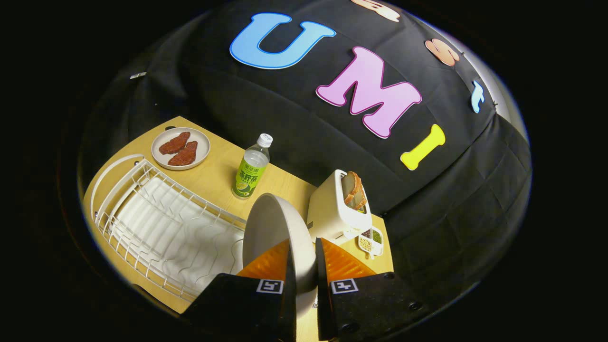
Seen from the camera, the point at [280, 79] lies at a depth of 15.8 in.
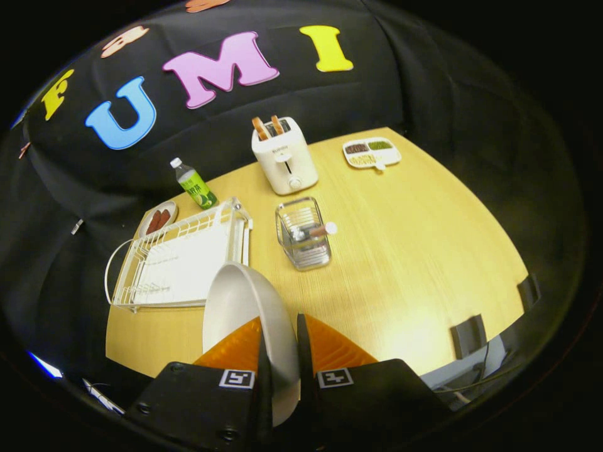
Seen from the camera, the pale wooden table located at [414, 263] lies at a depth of 11.5 in.
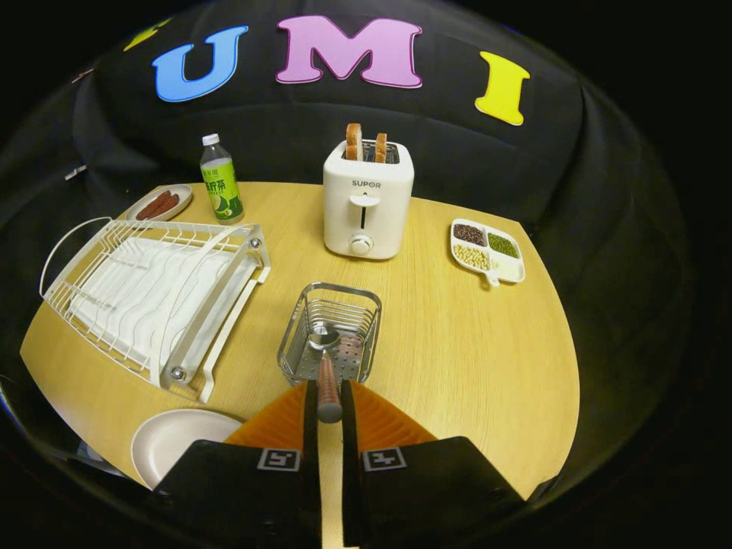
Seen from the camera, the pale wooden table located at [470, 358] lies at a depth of 10.5 in.
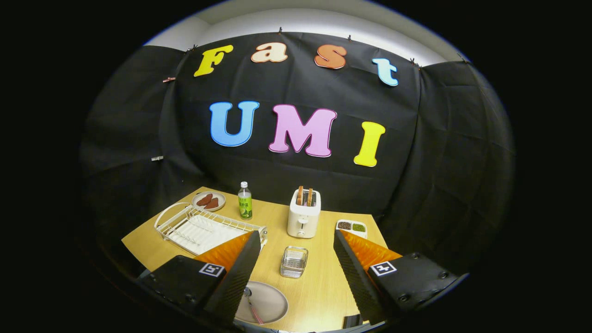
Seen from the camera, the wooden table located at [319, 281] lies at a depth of 13.6 in.
